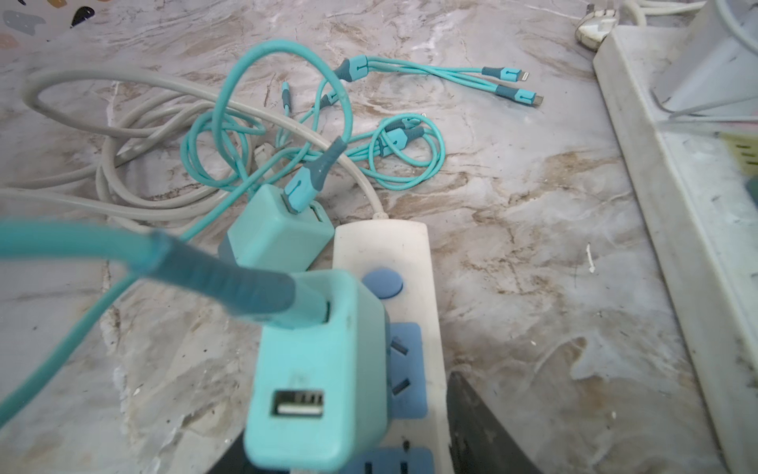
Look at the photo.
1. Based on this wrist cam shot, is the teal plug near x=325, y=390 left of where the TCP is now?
Yes.
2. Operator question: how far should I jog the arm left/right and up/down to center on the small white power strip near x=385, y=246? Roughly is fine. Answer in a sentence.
You'd go 1cm to the right and 2cm up.
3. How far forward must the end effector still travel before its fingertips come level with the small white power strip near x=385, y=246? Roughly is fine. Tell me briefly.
Close to 6cm.
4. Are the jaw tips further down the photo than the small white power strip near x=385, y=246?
Yes.
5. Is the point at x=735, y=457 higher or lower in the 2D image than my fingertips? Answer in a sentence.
In the 2D image, the point at x=735, y=457 appears lower than the fingertips.
